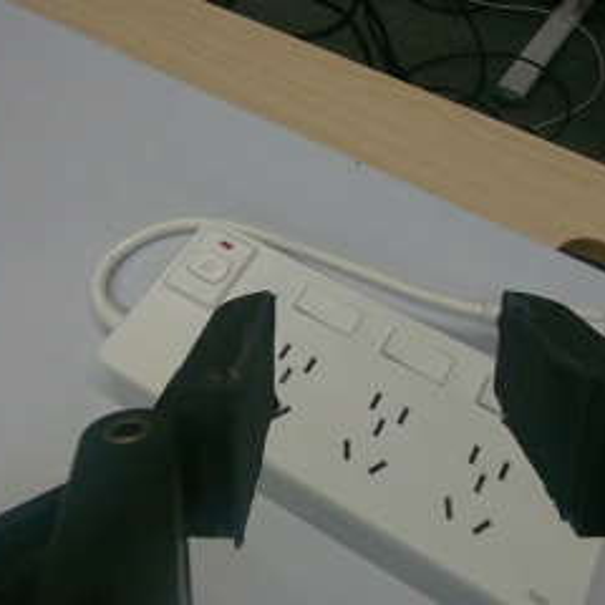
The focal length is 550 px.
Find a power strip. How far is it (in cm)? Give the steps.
Pixel: (399, 467)
Edges: (153, 288), (595, 561)
Apparent size = sqrt((595 - 153)**2 + (561 - 288)**2) = 520 px
True size ~ 21.0 cm
Distance from the camera = focal length * true size / apparent size = 550 * 21.0 / 520 = 22.2 cm
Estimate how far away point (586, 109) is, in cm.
129.9
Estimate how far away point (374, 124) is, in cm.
36.5
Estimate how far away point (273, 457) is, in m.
0.214
